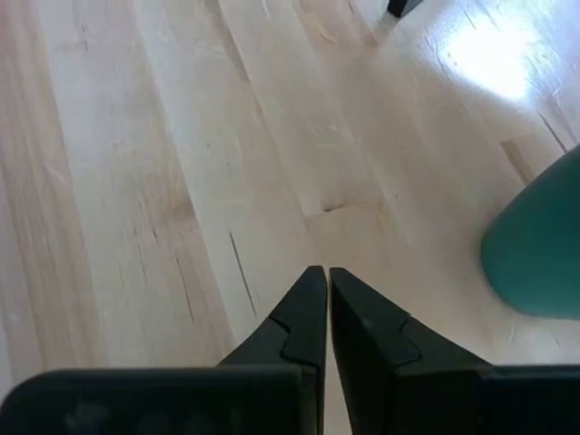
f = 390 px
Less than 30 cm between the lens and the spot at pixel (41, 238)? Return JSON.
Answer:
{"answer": true}
